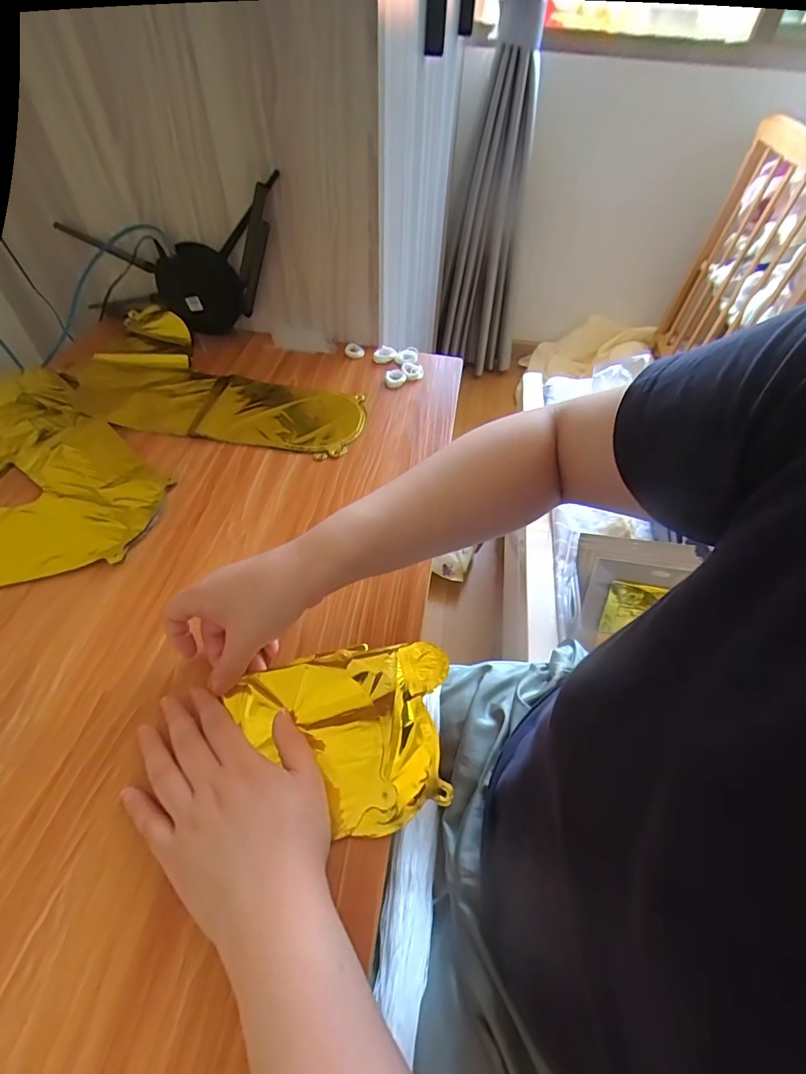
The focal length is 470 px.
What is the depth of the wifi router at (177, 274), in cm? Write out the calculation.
Endpoints: (53, 226), (279, 174)
True size ≈ 31.6 cm
Apparent size = √((279 − 53)² + (226 − 174)²) = 232 px
Distance = focal length × true size ÷ apparent size = 470 × 31.6 ÷ 232 = 64.0 cm
